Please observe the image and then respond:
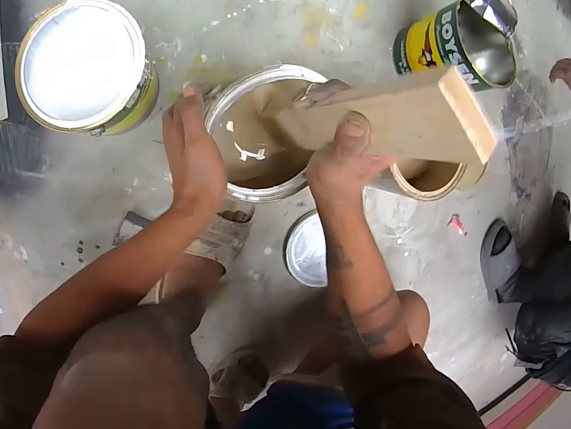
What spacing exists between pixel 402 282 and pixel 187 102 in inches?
24.05

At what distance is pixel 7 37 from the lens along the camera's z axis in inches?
15.86

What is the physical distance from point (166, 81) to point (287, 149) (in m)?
0.248

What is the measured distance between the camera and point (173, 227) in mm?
317

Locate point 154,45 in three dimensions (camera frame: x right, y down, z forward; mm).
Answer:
(-217, -283, 493)

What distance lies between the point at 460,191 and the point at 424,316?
321 mm

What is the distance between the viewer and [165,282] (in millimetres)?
552

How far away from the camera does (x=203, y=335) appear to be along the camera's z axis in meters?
0.634

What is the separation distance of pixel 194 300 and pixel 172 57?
399 millimetres

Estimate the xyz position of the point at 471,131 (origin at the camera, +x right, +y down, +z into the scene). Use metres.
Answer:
(0.092, -0.036, 0.145)

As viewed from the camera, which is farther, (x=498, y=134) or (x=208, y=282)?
(x=498, y=134)

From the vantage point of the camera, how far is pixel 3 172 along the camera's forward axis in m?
0.460

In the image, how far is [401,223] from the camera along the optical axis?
0.697 m

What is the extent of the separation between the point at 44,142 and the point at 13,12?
0.273 metres

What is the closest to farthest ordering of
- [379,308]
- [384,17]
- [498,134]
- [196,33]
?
[379,308] < [196,33] < [384,17] < [498,134]

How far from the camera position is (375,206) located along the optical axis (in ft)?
2.197

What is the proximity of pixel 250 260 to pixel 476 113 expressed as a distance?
20.70 inches

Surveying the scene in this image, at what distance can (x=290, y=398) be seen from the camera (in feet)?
1.542

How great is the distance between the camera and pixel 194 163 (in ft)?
1.029

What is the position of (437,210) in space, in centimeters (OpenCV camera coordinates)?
(34.9, 0.0, 72.3)

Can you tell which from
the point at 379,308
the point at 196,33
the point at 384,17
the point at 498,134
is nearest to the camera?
the point at 379,308

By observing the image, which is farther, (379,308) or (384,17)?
(384,17)
